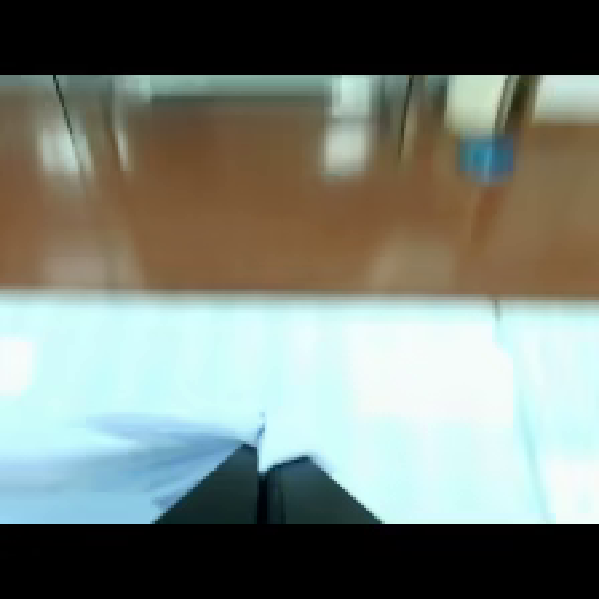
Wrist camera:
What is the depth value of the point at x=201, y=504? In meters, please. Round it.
I'd estimate 0.14 m.
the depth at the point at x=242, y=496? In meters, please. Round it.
Roughly 0.15 m from the viewpoint.
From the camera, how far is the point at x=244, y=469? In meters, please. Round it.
It's roughly 0.16 m from the lens.
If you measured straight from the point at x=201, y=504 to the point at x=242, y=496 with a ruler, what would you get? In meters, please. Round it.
Straight line: 0.01 m.
